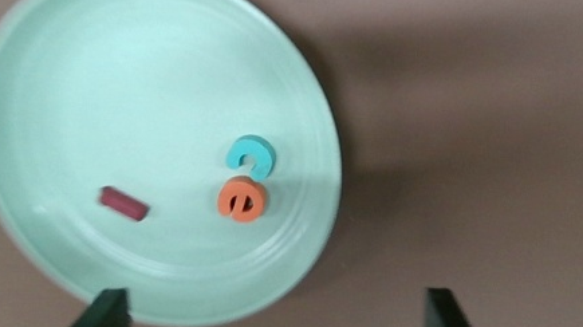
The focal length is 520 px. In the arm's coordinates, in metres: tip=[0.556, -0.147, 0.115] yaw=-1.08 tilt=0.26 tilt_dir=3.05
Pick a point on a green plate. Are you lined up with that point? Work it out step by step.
Green plate: pixel (123, 75)
Going straight down, the gripper lands at: (319, 168)
Error right in the picture ≈ -0.107 m
Error up in the picture ≈ 0.042 m
Picture right, in the arm's axes = (cos(yaw), sin(yaw)) = (cos(-1.08), sin(-1.08)) = (0.471, -0.882)
Picture up, in the arm's axes = (-sin(yaw), cos(yaw)) = (0.882, 0.471)
Move = error right · picture right + error up · picture up = -0.107 · (0.471, -0.882) + 0.042 · (0.882, 0.471) = (-0.013, 0.114) m
New position = tip + move = (0.556, -0.147) + (-0.013, 0.114) = (0.543, -0.033) m
Length of the move = √((-0.013)² + 0.114²) = 0.115 m
Lined up (within 0.02 m)? 0.115 ≥ 0.02, so no
